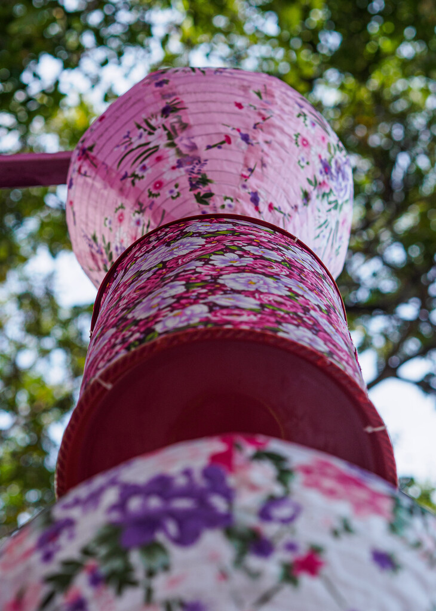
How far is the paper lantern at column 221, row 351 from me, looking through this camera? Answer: 0.96 m or so.
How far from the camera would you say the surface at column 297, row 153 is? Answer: Estimated at 1.33 m.
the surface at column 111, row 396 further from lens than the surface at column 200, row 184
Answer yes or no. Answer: no
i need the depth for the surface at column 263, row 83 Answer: 1.35 m from the camera.
